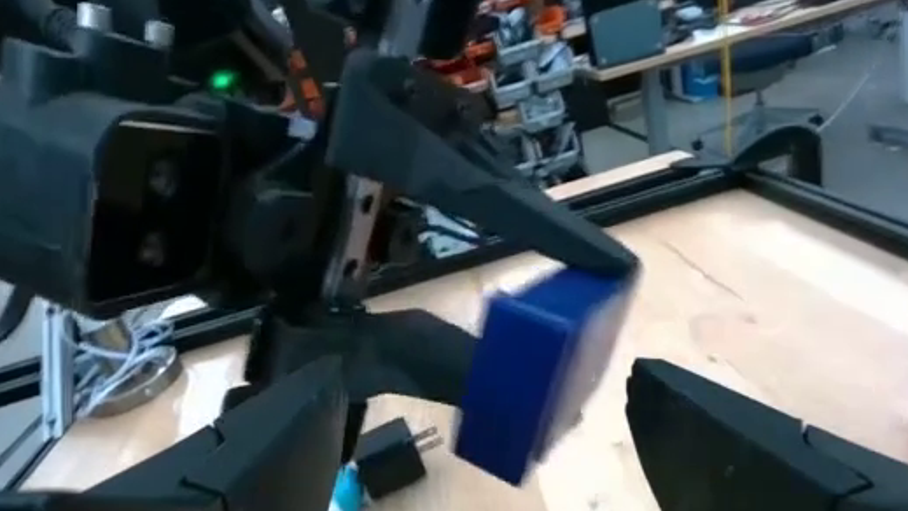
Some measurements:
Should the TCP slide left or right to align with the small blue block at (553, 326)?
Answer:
right
